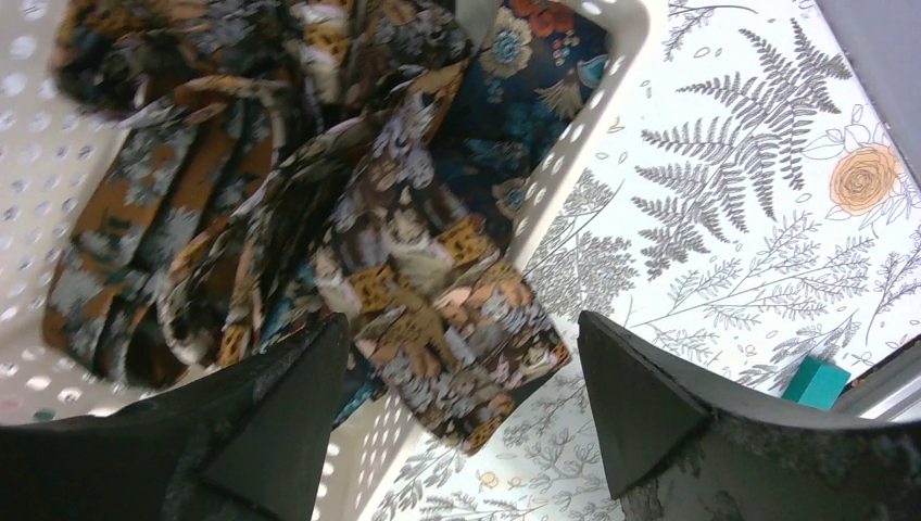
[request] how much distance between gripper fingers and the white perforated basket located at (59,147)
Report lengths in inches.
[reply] ~8.0 inches.
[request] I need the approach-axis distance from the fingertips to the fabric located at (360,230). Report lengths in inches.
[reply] ~1.6 inches.
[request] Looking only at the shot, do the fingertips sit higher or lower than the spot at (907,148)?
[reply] Lower.
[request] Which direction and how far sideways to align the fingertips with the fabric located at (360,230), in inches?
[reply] Left by 1.5 inches.
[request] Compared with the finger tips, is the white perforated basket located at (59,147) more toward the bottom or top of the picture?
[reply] Top.
